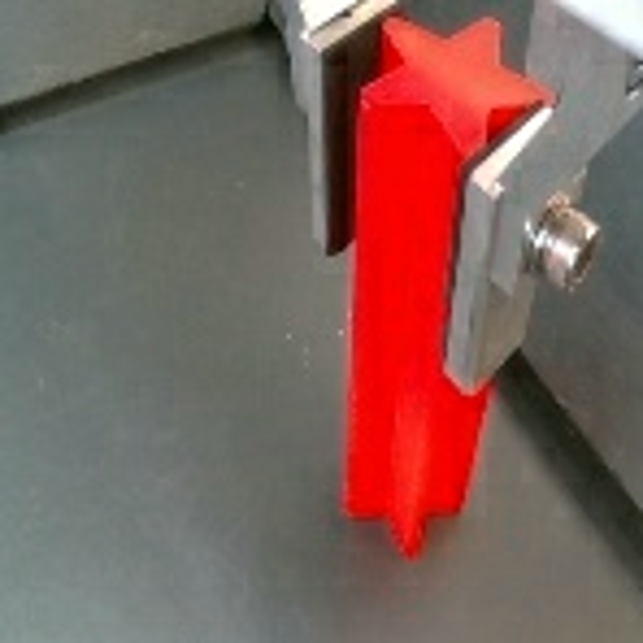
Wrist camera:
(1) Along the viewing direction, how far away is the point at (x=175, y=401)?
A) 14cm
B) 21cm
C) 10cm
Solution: B)
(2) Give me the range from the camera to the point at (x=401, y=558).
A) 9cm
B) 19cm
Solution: B)
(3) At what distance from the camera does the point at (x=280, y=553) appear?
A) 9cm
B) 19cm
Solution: B)
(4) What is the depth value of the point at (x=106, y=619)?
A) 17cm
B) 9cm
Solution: A)
